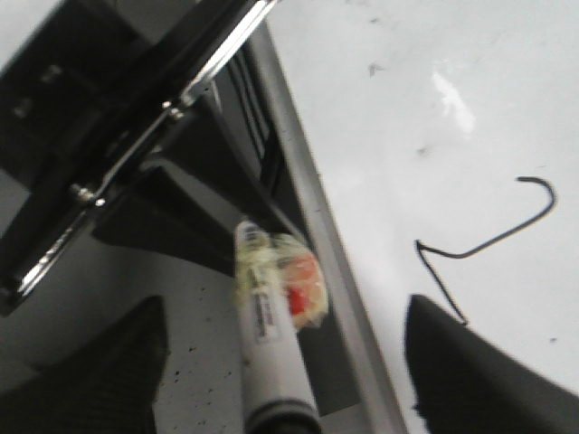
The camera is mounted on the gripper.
whats closer to the camera the spot at x=22, y=61 or the spot at x=469, y=180
The spot at x=22, y=61
Estimate the camera's range to the spot at x=380, y=74.
11.1 inches
Does the spot at x=527, y=117 appear deeper in the image than the spot at x=148, y=110? Yes or no?
Yes
For this image, determine the depth of the spot at x=198, y=412.
39.8 inches
